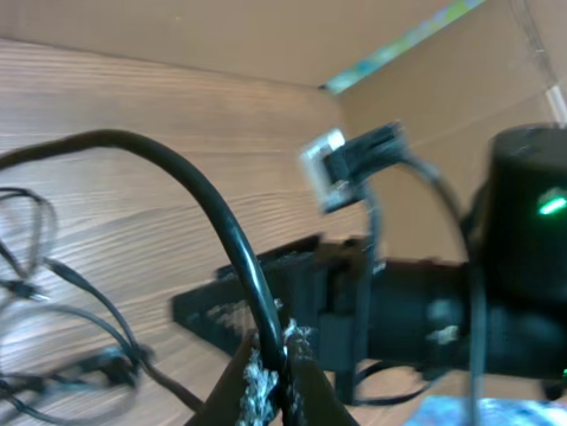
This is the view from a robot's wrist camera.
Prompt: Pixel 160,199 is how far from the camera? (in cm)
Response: 58.7 cm.

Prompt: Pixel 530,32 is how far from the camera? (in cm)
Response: 72.2 cm.

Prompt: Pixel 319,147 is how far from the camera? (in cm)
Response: 20.0 cm.

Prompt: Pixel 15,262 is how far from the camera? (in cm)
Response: 43.7 cm.

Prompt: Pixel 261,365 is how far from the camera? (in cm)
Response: 7.5 cm.

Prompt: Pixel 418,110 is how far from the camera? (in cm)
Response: 88.8 cm.

